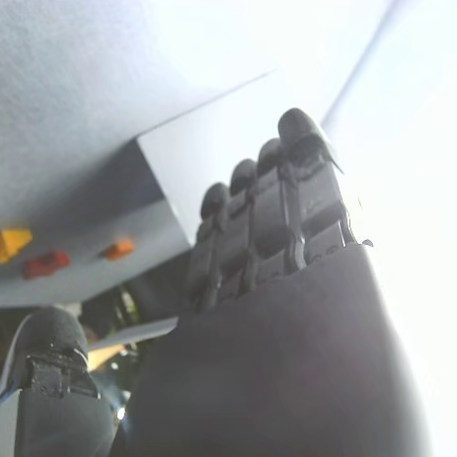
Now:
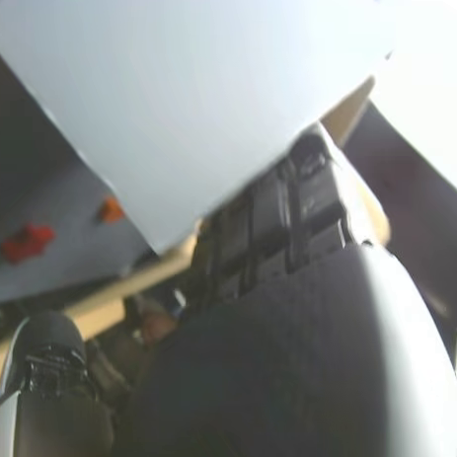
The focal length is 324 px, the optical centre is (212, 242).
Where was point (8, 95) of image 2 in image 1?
[117, 170]
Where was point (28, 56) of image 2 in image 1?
[166, 169]
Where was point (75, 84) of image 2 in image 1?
[194, 196]
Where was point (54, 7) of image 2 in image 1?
[191, 147]
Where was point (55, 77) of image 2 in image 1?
[182, 188]
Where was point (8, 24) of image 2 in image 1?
[157, 144]
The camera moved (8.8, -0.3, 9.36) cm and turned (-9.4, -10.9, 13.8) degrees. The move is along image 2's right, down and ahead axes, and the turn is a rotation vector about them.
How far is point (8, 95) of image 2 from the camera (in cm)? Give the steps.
Match in image 1: (117, 170)
Lens distortion: small
Corrected for the turn = (117, 170) rotated by (9.4, 10.9, -13.8) degrees = (157, 134)
Shift in x = 157 − 8 = 149 px
Pixels from centre = 157 − 212 = -55 px
Depth = (focal length × move right − pixels from centre × move ahead) / shift = (324 × 8.8 − (-55) × 9.36) / 149 = (2851.2 − (-514.8)) / 149 = 3366 / 149 = 22.6 cm
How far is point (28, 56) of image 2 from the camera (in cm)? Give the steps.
Match in image 1: (166, 169)
Lens distortion: small
Corrected for the turn = (166, 169) rotated by (9.4, 10.9, -13.8) degrees = (204, 119)
Shift in x = 204 − 28 = 176 px
Pixels from centre = 204 − 212 = -8 px
Depth = (focal length × move right − pixels from centre × move ahead) / shift = (324 × 8.8 − (-8) × 9.36) / 176 = (2851.2 − (-74.88)) / 176 = 2926.08 / 176 = 16.6 cm
